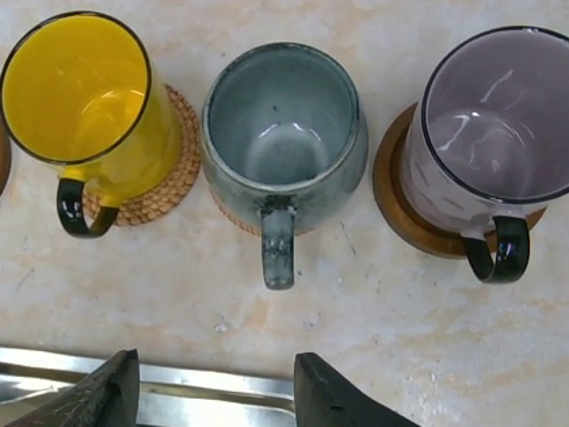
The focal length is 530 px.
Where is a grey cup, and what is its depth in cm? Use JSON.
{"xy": [282, 122], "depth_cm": 34.5}
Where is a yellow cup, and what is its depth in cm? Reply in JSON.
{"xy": [84, 103], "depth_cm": 35.9}
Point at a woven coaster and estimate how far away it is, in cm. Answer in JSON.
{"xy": [141, 210], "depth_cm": 36.5}
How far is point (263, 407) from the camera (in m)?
0.342
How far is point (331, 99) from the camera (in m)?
0.293
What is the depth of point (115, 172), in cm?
30.4
